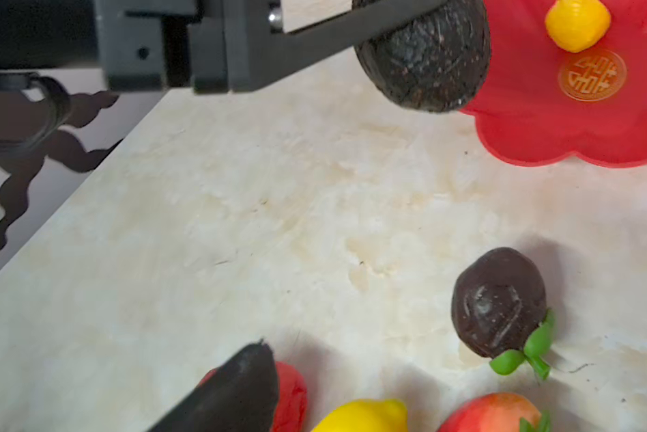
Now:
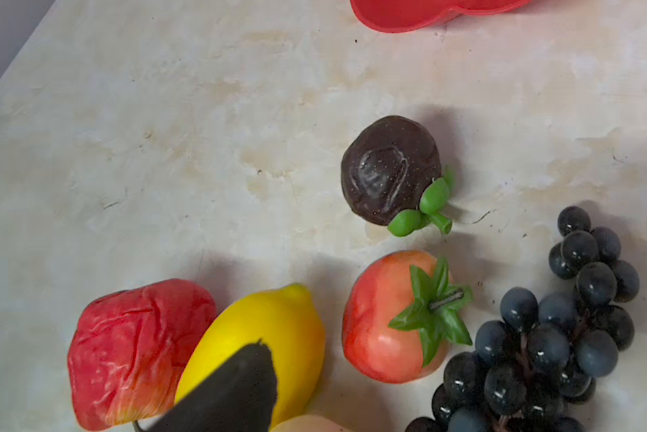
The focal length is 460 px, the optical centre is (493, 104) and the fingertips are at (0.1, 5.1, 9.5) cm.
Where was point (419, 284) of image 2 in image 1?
out of view
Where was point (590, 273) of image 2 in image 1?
out of view
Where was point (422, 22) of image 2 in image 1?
[542, 160]
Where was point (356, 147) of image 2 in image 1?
[472, 275]
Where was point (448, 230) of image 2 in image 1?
[546, 376]
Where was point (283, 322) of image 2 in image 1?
out of view
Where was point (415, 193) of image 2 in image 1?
[523, 334]
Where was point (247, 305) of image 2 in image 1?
[349, 414]
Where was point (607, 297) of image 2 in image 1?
out of view
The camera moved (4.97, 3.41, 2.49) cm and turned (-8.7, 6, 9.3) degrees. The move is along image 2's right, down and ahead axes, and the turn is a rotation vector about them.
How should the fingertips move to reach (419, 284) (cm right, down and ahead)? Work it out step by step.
In image 1: out of view, so can't triangulate
Depth ≈ 22.5 cm
Right of the camera ≈ -3.6 cm
Down from the camera ≈ 8.2 cm
From the fingertips = (right, down, depth) - fingertips = (-3.6, 8.2, 22.5) - (0.1, 5.1, 9.5) = (-3.7, 3.1, 13.0) cm
Is that point where the fingertips would close? no
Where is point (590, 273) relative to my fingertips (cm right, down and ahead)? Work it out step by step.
In image 1: out of view, so can't triangulate
Depth ≈ 21.6 cm
Right of the camera ≈ 4.5 cm
Down from the camera ≈ 7.4 cm
From the fingertips = (right, down, depth) - fingertips = (4.5, 7.4, 21.6) - (0.1, 5.1, 9.5) = (4.4, 2.3, 12.1) cm
Is that point where the fingertips would close? no
